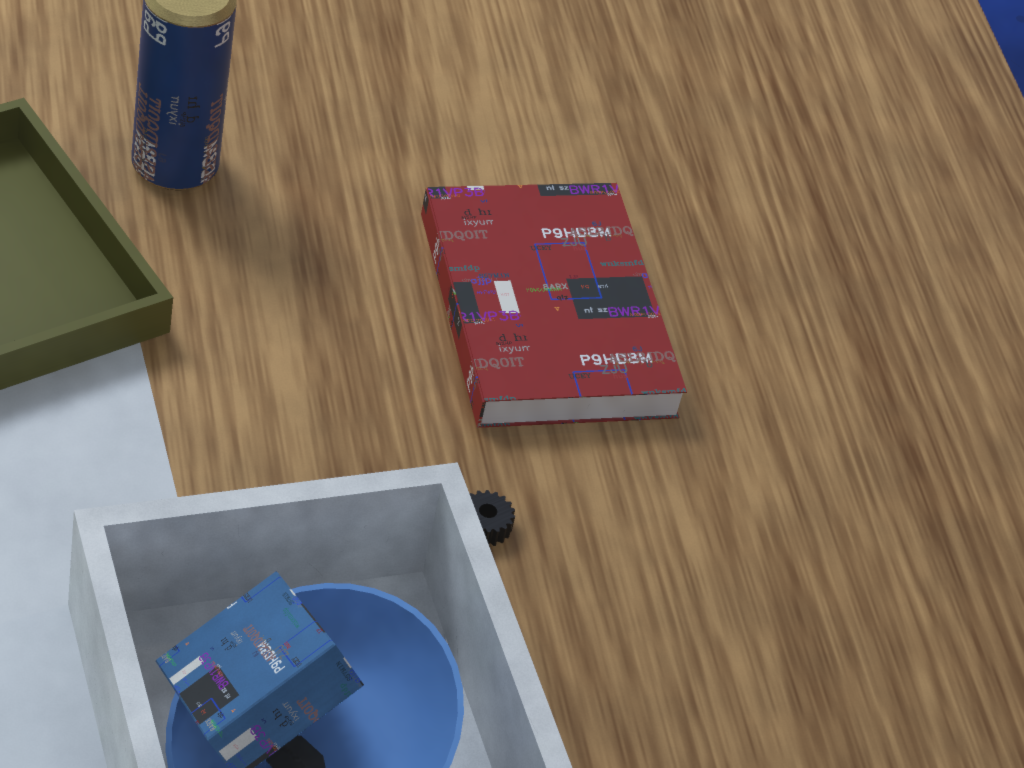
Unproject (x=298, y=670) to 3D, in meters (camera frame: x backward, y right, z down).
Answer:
(-1.209, -0.098, 0.131)

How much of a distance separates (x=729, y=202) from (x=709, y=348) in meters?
0.133

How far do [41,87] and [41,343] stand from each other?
24.8 cm

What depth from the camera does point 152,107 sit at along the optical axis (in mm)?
1543

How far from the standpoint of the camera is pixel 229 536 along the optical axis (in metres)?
1.340

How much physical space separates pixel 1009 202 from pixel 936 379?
0.182 metres

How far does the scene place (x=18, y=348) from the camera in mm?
1440

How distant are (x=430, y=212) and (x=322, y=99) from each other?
5.27 inches

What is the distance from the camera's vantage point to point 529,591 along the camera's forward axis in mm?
1419

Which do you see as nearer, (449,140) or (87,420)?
(87,420)

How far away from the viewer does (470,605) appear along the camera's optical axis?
133.4 centimetres

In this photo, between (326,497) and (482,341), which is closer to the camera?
(326,497)

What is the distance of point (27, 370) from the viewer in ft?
4.780

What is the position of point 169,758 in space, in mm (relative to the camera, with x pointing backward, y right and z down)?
(-1267, -164, 180)

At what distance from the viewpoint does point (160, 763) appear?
1.214 m

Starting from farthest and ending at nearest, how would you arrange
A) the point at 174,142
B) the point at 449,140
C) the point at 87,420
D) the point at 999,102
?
1. the point at 999,102
2. the point at 449,140
3. the point at 174,142
4. the point at 87,420

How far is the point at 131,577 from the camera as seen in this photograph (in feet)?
4.399
